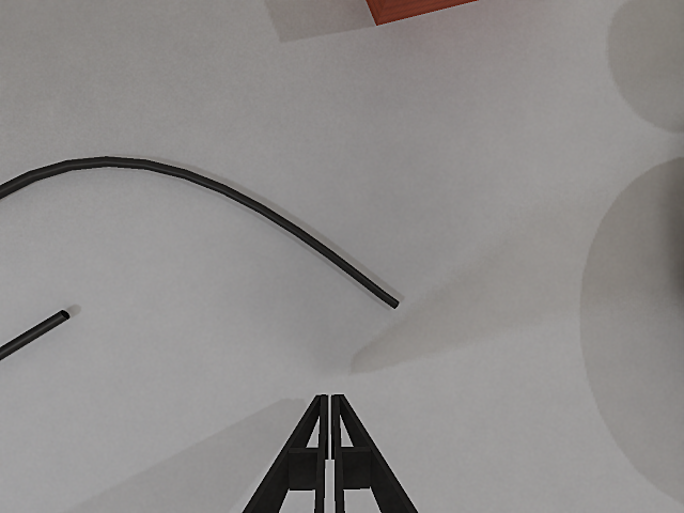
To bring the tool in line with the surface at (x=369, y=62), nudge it right.
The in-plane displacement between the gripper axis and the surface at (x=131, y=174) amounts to seven centimetres to the left and eight centimetres up.
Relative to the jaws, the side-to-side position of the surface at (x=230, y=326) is four centimetres to the left.
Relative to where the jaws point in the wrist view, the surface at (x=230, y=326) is two centimetres up.
